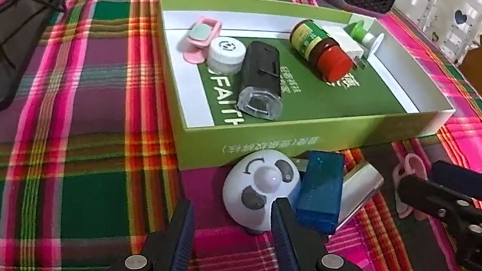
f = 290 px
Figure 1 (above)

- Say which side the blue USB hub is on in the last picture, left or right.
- Right
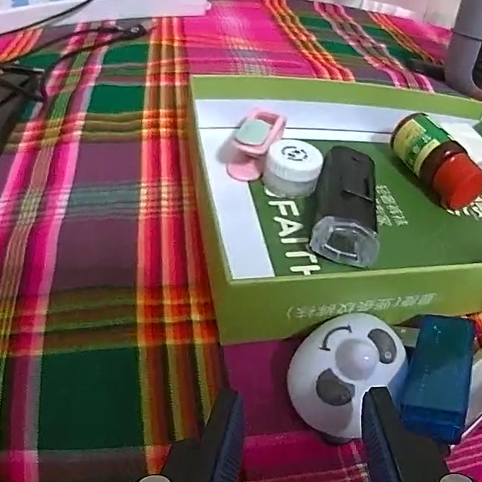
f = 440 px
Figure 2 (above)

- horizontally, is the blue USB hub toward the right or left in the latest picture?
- Right
